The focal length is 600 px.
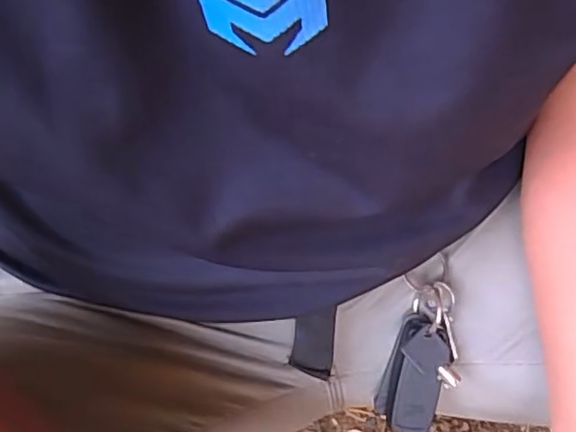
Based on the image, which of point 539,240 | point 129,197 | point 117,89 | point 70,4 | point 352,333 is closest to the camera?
point 70,4

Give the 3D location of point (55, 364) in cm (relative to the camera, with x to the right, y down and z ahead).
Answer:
(-11.5, 7.4, 29.9)

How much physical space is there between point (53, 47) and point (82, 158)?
1.49 inches

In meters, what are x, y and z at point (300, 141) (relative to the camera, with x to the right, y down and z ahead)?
(0.005, -0.029, 0.232)

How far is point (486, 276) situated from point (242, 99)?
218mm

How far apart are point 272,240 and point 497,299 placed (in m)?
0.168

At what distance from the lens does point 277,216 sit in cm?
25.5

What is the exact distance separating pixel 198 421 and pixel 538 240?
21.0 cm

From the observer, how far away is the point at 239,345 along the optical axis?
36.2cm

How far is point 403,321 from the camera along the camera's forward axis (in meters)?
0.370

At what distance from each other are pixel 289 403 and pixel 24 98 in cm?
25.3

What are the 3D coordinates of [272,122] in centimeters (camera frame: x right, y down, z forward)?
(-0.6, -3.4, 22.4)

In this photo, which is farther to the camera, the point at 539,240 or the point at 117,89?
the point at 539,240

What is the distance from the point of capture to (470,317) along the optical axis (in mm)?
365

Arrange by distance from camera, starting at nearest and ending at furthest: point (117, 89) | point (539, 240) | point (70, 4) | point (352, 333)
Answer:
point (70, 4)
point (117, 89)
point (539, 240)
point (352, 333)

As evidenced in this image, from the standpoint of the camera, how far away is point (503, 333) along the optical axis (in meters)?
0.358

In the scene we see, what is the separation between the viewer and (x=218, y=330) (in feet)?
1.186

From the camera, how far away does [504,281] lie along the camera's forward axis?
0.362 m

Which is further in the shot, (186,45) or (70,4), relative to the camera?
(186,45)

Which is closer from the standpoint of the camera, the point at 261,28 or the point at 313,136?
the point at 261,28

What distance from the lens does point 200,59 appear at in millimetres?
203

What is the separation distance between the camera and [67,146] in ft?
0.650
